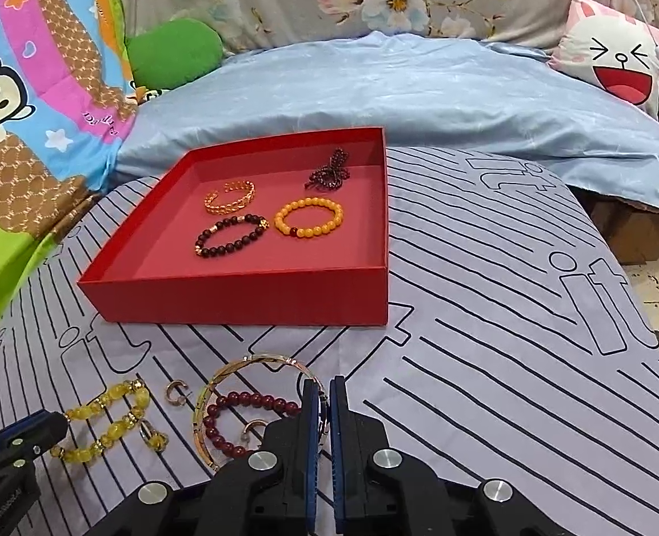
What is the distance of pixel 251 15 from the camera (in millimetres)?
999

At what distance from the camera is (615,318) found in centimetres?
19.9

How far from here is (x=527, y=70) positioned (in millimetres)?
754

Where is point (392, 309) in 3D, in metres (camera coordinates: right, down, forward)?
(0.044, 0.028, 0.239)

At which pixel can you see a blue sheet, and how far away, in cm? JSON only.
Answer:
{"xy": [409, 91], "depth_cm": 54.8}

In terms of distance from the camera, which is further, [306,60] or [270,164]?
[306,60]

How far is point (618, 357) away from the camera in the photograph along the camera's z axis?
176 mm

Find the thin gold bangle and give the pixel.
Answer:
[238, 371]

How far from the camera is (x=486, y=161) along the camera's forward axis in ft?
1.30

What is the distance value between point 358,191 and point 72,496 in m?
0.37

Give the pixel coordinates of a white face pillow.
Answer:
[615, 56]

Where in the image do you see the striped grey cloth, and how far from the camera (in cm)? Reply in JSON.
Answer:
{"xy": [495, 348], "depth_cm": 20.1}

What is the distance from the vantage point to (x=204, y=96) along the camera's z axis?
0.72 meters

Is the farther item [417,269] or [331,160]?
[331,160]

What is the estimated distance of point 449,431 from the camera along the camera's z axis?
0.553 ft

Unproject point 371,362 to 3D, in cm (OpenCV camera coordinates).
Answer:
(2.6, 5.7, 21.0)

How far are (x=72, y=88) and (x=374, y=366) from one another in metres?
0.84

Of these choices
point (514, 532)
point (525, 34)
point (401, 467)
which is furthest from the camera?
point (525, 34)

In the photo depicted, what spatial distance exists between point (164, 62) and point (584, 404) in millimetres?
1266

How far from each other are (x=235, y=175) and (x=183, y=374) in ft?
0.92

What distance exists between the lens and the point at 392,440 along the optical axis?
0.560 ft
